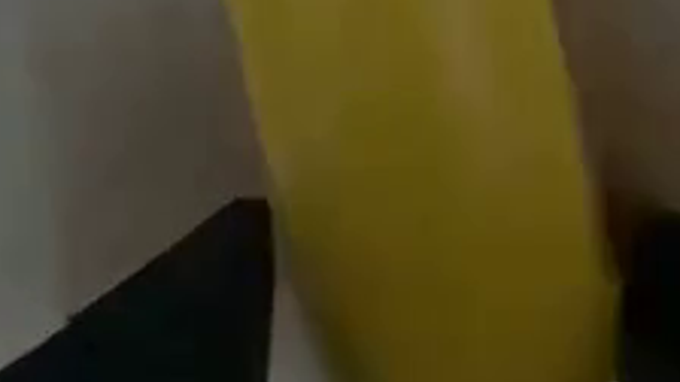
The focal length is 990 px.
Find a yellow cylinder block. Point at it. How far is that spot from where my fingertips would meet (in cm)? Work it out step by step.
Where the fingertips would meet: pixel (443, 226), depth ≈ 10.9 cm
Yellow cylinder block: pixel (402, 71), depth ≈ 8.6 cm
Ahead = object depth − fingertip depth = 8.6 − 10.9 = -2.3 cm
Right of the fingertips ≈ -0.6 cm
Down from the fingertips ≈ -1.7 cm
Total distance = √(ahead² + right² + down²) = √((-2.3)² + (-0.6)² + (-1.7)²) = 2.9 cm
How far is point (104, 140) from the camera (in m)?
0.112
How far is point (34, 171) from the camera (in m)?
0.114
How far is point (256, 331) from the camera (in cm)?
9.5
